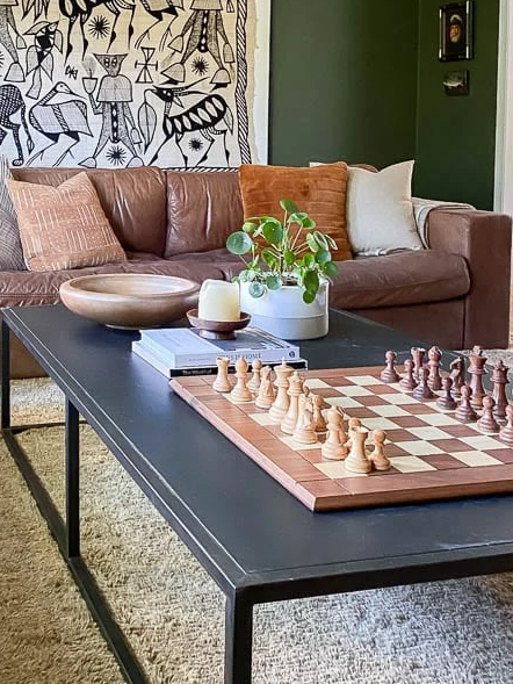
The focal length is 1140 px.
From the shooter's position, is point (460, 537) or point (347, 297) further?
point (347, 297)

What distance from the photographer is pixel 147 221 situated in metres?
4.86

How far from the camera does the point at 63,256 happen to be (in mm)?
4340

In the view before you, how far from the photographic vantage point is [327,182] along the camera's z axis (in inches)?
195

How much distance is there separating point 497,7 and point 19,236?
10.4ft

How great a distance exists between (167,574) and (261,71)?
15.2 feet

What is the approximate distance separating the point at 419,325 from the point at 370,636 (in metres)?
2.57

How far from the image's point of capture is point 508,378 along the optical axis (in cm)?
235

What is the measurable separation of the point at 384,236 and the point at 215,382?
2715 millimetres

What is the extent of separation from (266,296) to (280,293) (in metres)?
0.04

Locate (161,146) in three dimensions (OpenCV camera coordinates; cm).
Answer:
(-54, -110, 642)

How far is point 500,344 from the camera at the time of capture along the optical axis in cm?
481

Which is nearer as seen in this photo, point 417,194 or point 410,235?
point 410,235

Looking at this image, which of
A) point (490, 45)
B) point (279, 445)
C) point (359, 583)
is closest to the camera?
point (359, 583)

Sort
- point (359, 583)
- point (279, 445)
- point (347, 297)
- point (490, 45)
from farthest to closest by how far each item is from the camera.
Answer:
point (490, 45)
point (347, 297)
point (279, 445)
point (359, 583)

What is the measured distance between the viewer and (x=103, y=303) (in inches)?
110

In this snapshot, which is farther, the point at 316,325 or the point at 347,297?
the point at 347,297

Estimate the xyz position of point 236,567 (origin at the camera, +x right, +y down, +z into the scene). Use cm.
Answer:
(-3, 27, 141)

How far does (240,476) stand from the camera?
175 cm

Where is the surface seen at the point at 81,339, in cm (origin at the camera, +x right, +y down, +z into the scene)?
(-43, -1, 280)

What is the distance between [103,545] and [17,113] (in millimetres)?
4102

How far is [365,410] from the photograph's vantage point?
205 cm

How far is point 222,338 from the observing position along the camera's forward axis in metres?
2.62
